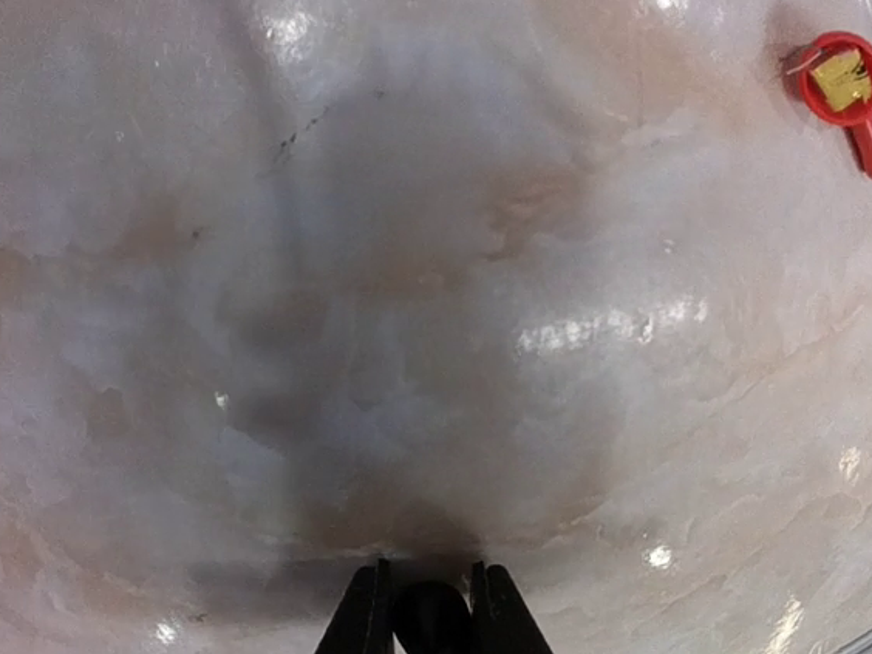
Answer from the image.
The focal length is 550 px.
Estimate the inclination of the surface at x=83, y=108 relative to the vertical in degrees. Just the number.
90
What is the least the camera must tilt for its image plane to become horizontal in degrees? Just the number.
22
